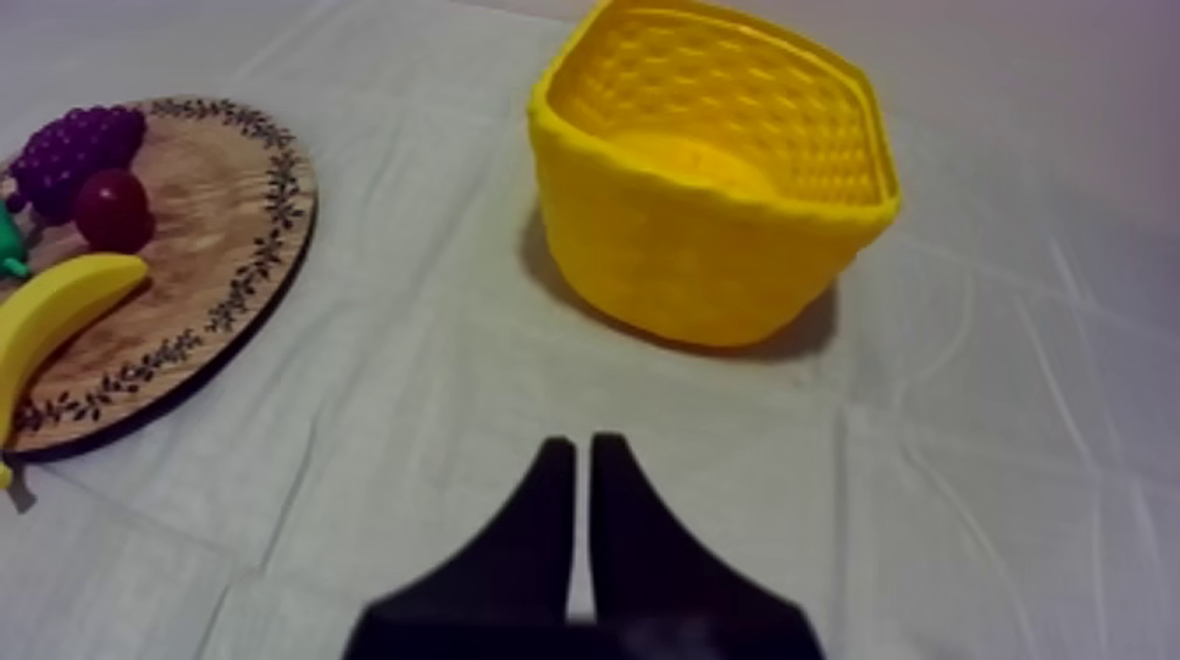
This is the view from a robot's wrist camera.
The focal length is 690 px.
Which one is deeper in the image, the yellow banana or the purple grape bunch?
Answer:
purple grape bunch
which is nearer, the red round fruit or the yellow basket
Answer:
red round fruit
